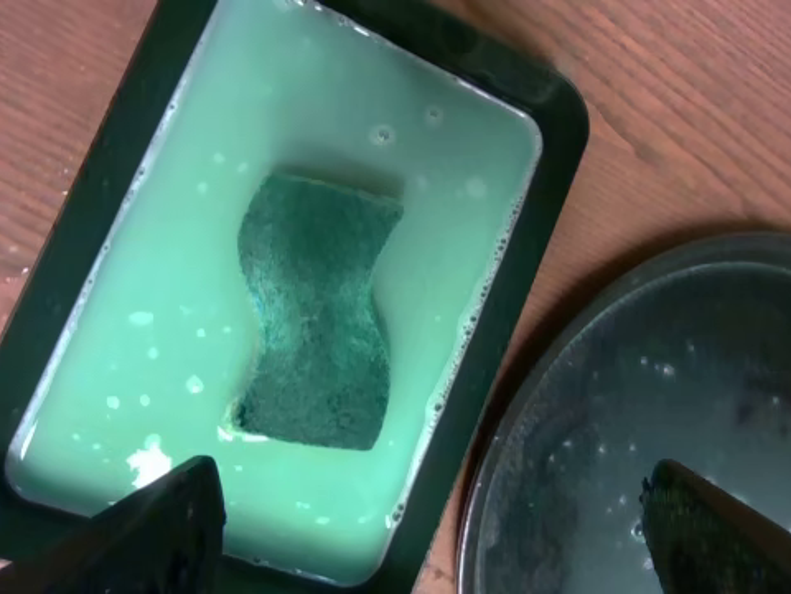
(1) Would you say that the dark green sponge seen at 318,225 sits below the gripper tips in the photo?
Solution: No.
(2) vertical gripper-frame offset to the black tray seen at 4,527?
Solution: Down 10.2 cm.
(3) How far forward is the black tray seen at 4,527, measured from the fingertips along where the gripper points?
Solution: 7.7 cm.
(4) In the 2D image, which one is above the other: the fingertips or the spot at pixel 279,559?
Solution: The fingertips.
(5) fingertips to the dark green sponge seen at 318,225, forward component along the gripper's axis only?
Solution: 14.8 cm.
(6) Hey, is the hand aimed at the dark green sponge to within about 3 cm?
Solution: No.
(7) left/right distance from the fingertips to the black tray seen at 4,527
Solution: Left 17.0 cm.
